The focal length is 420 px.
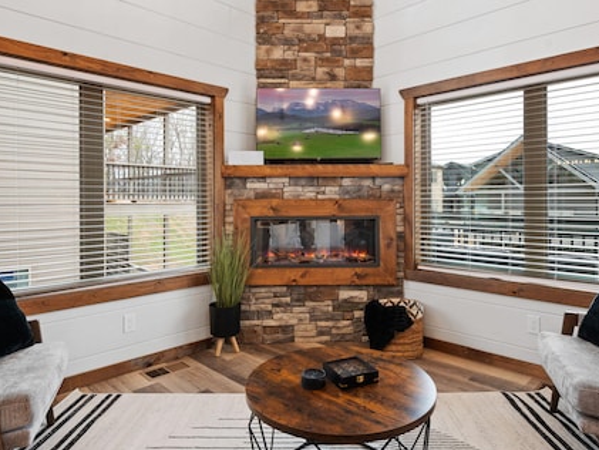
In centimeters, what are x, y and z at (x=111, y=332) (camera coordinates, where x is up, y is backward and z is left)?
(-78, -316, 136)

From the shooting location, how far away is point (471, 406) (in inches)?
102

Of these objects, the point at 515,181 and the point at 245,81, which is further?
the point at 245,81

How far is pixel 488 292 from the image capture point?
3292mm

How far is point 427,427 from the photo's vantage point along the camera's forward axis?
1634mm

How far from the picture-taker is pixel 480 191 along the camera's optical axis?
3416 millimetres

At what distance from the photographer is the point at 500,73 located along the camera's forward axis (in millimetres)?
3149

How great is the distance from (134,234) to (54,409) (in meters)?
1.27

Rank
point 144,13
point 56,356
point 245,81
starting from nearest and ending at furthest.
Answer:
point 56,356 < point 144,13 < point 245,81

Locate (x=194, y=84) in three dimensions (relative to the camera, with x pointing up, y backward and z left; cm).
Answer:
(116, -351, 87)

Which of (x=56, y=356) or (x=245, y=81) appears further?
(x=245, y=81)

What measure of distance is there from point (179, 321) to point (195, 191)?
1093 mm

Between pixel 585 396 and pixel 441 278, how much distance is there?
68.3 inches

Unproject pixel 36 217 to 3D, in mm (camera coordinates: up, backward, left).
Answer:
(55, -2876, 1740)

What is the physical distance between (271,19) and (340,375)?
131 inches

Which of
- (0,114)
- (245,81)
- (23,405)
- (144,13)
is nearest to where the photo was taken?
(23,405)

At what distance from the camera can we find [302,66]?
387 cm

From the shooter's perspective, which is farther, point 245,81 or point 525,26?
point 245,81

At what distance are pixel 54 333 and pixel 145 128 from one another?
1.61 m

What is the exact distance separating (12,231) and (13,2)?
142 centimetres

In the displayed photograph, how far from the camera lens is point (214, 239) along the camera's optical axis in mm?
3759

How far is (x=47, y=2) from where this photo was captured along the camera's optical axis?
277 centimetres

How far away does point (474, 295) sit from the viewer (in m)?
3.38
